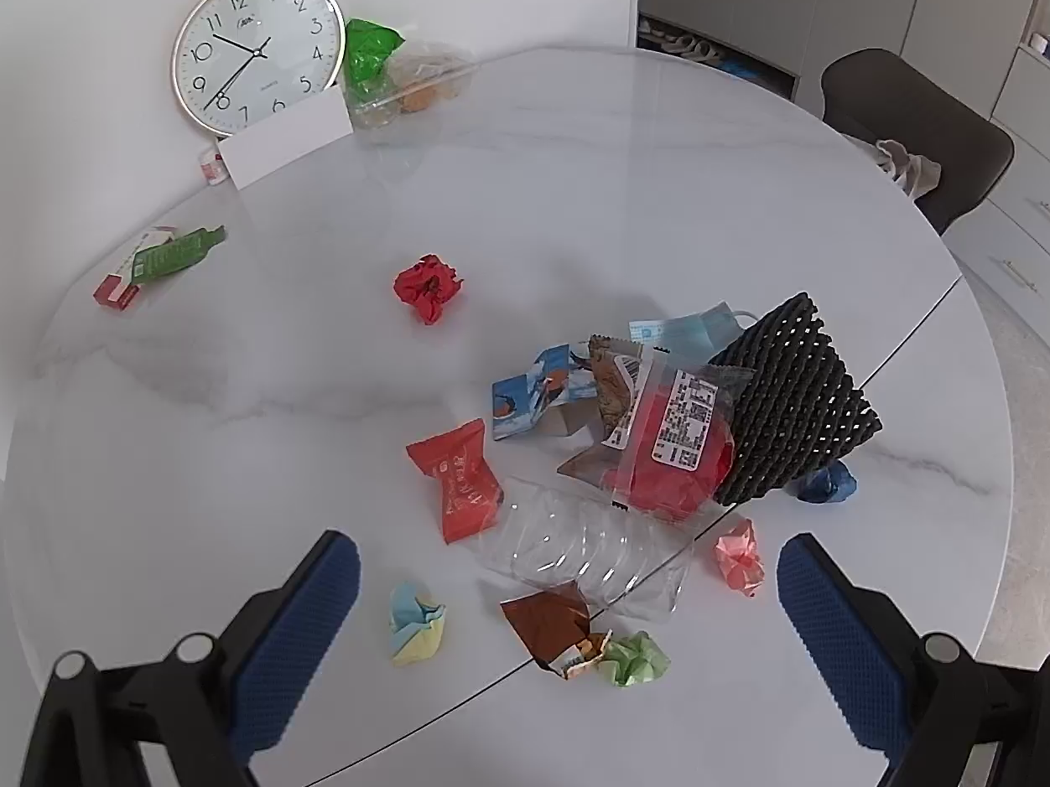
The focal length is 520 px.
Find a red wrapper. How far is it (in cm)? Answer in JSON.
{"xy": [453, 458], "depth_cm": 34.6}
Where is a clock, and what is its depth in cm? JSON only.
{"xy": [262, 43], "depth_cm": 49.6}
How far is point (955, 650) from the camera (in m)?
0.062
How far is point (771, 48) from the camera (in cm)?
173.9
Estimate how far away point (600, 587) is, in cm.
32.6
